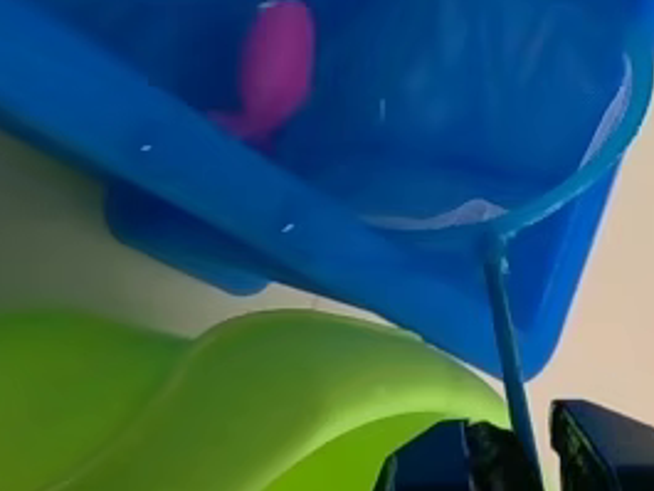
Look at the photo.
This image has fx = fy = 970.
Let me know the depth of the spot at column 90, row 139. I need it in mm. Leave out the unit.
107
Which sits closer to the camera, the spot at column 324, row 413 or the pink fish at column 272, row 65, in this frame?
spot at column 324, row 413
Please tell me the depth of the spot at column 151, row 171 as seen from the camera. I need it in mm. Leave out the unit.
113
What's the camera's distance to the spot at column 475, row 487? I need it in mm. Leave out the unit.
73
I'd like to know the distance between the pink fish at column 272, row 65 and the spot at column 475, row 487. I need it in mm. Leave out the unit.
151
